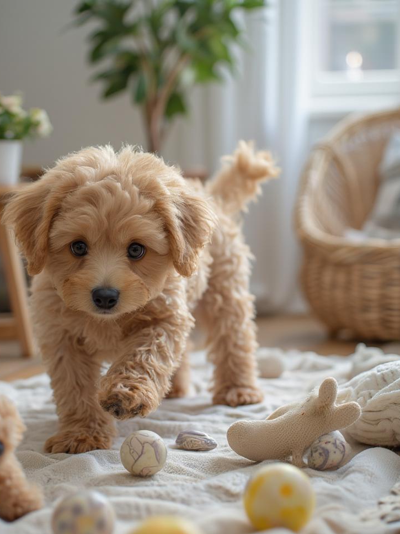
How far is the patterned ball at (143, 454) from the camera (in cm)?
163.4
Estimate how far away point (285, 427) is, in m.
1.69
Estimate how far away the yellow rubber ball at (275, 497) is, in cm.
125.7
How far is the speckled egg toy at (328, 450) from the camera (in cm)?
165.5
